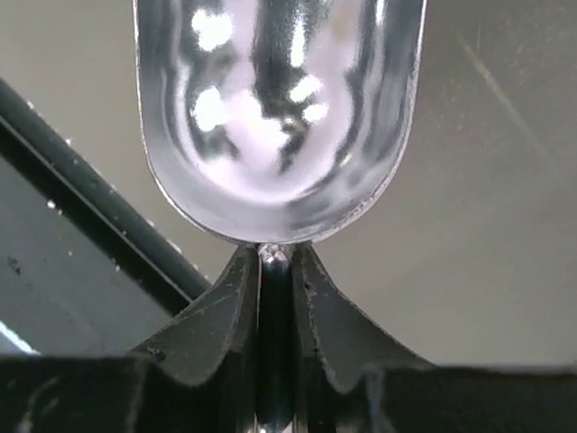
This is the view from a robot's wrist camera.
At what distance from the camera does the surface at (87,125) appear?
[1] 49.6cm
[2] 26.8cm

[2] 26.8cm

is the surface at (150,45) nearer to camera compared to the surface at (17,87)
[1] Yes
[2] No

[1] Yes

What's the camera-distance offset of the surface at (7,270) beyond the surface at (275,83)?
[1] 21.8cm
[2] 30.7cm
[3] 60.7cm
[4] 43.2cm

[1] 21.8cm

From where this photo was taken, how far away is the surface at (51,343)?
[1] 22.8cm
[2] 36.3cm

[2] 36.3cm

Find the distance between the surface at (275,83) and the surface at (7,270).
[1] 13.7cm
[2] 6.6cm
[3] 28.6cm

[3] 28.6cm

